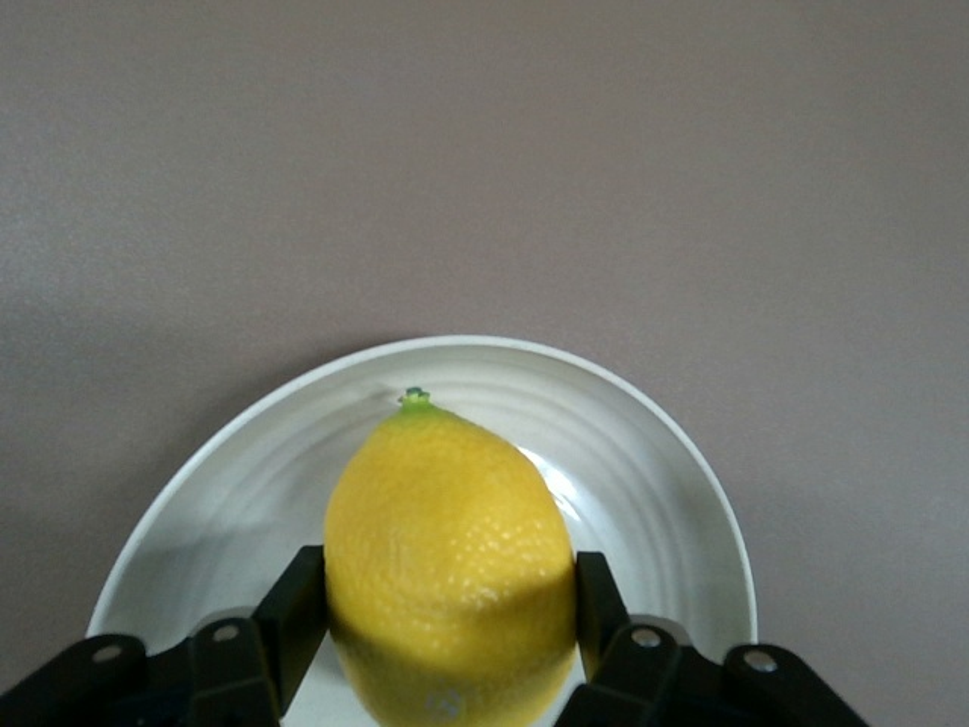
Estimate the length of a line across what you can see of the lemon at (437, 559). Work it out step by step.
Physical size ≈ 6.0 cm
Opposite edges: (324, 559), (574, 559)
Apparent size = 574 − 324 = 250 px
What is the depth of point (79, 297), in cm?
15.5
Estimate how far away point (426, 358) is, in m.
0.163
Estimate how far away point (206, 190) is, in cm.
16.3
